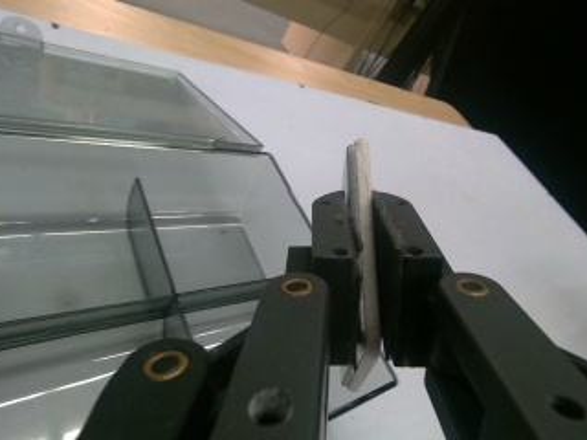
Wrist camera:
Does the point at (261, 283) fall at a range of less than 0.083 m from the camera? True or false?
False.
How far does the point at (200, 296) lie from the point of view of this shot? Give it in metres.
0.158
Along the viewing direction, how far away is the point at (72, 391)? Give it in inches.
5.3
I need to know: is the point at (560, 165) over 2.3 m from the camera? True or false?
False.
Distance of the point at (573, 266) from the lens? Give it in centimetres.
42.7
